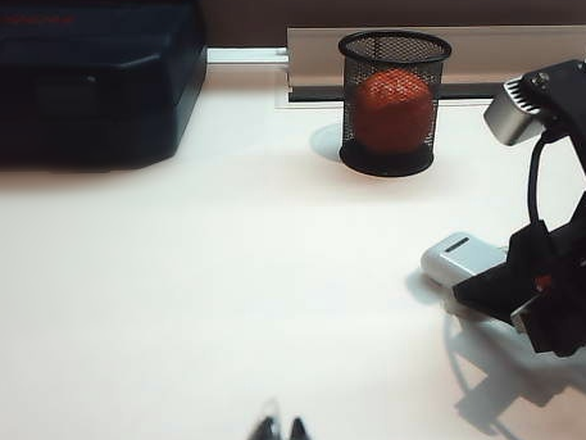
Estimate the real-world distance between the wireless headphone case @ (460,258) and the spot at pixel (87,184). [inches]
11.8 in
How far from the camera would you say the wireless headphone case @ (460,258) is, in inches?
13.6 in
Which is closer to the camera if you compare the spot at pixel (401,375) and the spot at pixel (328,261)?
The spot at pixel (401,375)
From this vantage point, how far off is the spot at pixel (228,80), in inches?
27.1 in
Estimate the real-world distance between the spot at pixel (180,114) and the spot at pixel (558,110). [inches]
13.7 in
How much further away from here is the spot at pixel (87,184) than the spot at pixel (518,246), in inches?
8.3 in
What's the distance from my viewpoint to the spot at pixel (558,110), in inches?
10.0 in
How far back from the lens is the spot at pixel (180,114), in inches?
20.6 in
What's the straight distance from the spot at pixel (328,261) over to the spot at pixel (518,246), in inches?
5.5 in
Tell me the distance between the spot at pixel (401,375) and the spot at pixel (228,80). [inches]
18.9 in
